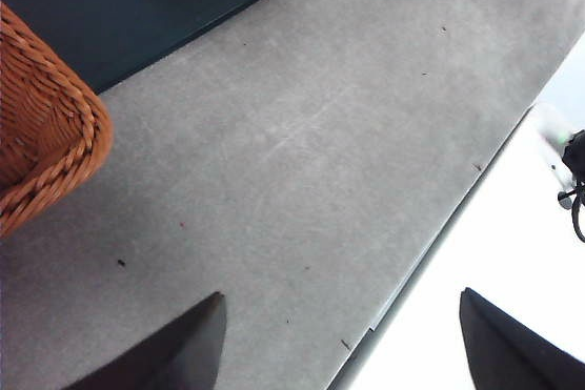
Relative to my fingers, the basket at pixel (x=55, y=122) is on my left.
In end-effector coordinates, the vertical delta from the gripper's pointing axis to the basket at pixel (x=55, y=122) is 1.2 cm up.
